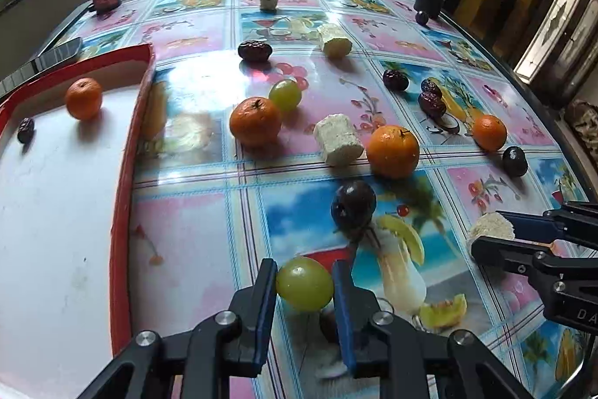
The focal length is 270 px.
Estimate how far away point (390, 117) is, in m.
0.215
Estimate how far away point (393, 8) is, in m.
0.401
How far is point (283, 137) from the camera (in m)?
0.185
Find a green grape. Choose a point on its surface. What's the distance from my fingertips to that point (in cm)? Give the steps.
Where the fingertips would meet: pixel (304, 267), depth ≈ 13.1 cm
Green grape: pixel (303, 281), depth ≈ 10.5 cm
Ahead = object depth - fingertip depth = 10.5 - 13.1 = -2.6 cm
Right of the fingertips ≈ 0.0 cm
Down from the fingertips ≈ -0.1 cm
Distance = sqrt(ahead^2 + right^2 + down^2) = sqrt((-2.6)^2 + 0.0^2 + (-0.1)^2) = 2.6 cm
